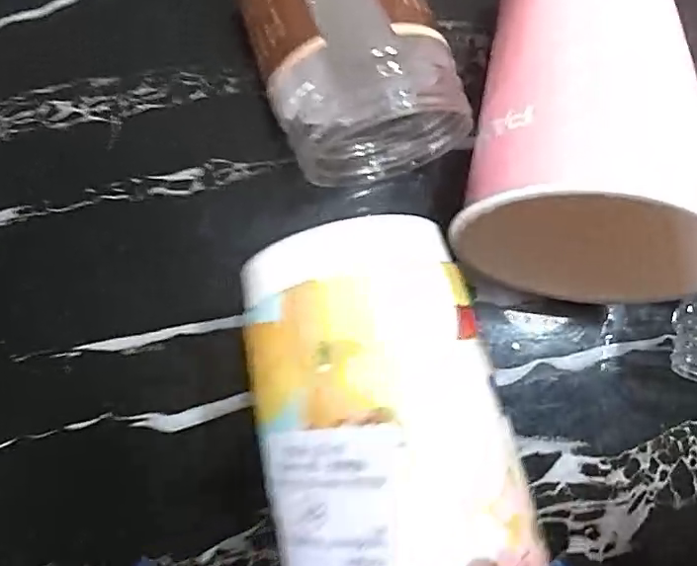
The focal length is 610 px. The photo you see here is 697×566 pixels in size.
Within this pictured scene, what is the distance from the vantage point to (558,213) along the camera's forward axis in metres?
0.15

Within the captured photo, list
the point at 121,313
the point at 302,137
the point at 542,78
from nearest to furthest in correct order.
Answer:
the point at 542,78 < the point at 302,137 < the point at 121,313

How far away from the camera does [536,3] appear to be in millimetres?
177

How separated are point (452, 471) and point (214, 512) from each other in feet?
0.33

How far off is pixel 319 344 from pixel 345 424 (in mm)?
20

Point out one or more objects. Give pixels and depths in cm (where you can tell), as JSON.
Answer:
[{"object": "plain pink paper cup", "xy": [590, 101], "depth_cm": 14.9}, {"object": "brown-label clear jar", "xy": [333, 21]}]

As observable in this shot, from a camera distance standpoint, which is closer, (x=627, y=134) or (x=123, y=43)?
(x=627, y=134)

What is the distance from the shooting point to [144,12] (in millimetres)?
229

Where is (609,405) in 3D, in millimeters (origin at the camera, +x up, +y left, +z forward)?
(-44, -99, 212)

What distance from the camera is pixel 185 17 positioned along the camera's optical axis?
9.03 inches

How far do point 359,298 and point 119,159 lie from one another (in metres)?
0.13

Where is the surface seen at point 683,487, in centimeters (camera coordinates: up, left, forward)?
(-7.7, -13.6, 20.8)

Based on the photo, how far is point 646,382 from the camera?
0.21 m

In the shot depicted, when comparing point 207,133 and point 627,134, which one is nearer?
point 627,134

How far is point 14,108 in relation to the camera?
21.8 centimetres

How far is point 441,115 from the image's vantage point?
179mm

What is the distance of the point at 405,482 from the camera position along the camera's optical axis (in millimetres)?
130

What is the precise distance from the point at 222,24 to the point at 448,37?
0.09 metres
